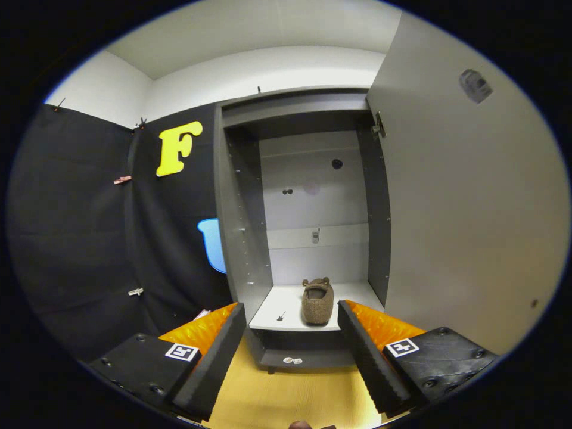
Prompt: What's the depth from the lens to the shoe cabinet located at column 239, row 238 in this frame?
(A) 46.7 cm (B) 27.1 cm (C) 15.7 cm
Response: A

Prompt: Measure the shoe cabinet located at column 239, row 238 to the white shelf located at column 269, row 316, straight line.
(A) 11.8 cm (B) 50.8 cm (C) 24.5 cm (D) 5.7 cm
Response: C

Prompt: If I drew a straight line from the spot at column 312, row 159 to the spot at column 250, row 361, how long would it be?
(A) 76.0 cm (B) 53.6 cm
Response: A

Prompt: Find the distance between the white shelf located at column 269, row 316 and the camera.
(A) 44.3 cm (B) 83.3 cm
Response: A

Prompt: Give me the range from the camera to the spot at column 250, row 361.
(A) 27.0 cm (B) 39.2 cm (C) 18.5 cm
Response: B

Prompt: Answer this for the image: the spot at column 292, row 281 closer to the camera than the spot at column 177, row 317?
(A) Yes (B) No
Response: A

